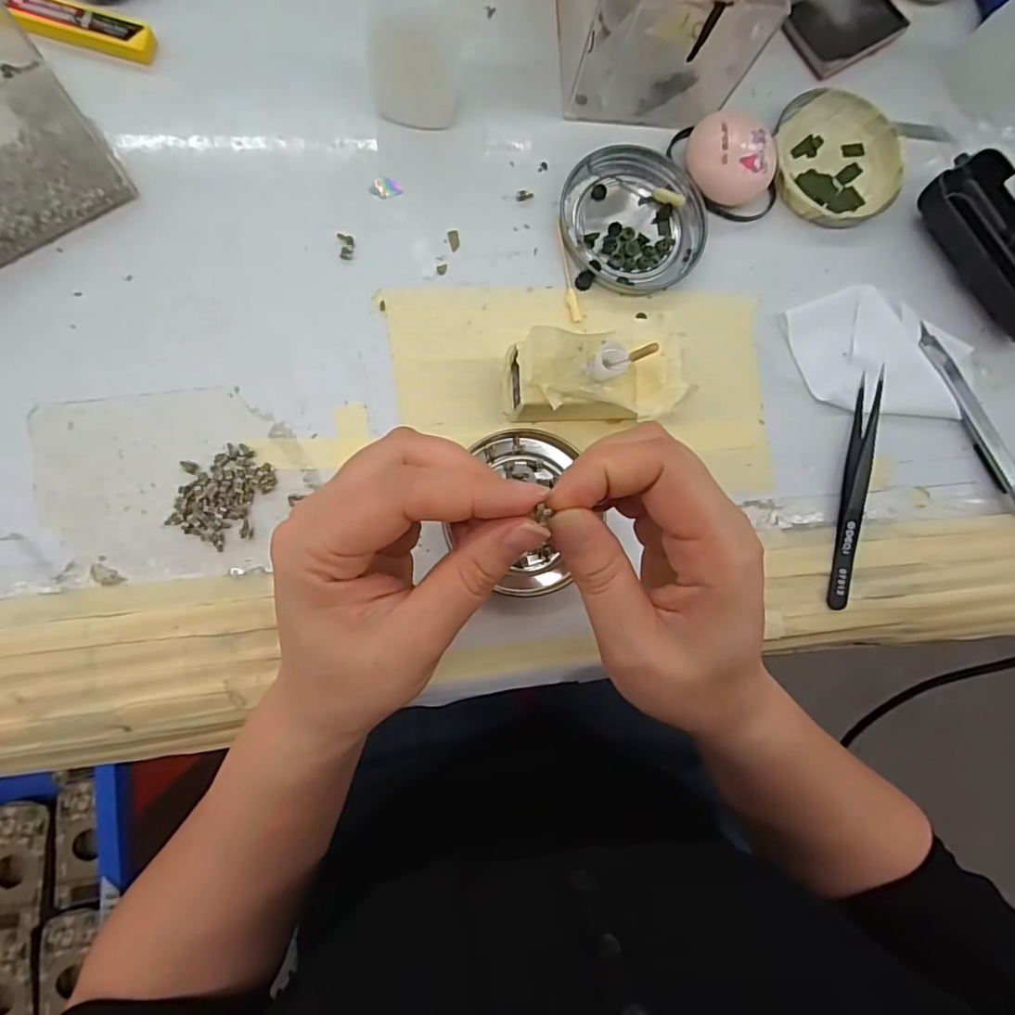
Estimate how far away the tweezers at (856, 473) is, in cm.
29.7
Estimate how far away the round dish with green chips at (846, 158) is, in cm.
31.9
